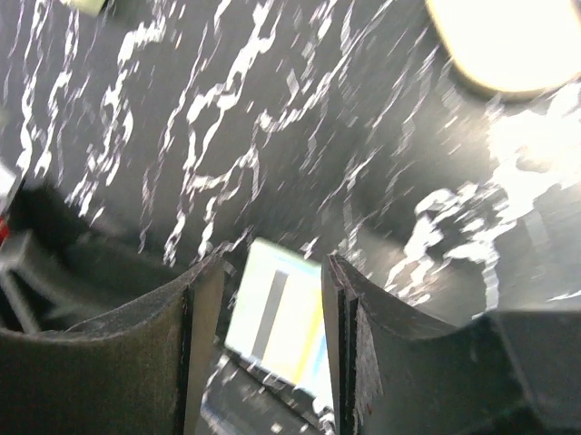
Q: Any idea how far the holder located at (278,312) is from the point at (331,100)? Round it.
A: 17 centimetres.
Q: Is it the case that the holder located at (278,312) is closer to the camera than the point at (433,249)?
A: No.
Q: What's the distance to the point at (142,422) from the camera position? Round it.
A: 7 centimetres.
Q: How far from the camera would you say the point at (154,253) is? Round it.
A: 36 centimetres.
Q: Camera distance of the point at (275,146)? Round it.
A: 29 centimetres.
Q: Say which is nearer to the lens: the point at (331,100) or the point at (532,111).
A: The point at (532,111).
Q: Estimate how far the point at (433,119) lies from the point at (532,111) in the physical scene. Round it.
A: 5 centimetres.
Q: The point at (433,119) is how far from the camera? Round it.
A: 23 centimetres.
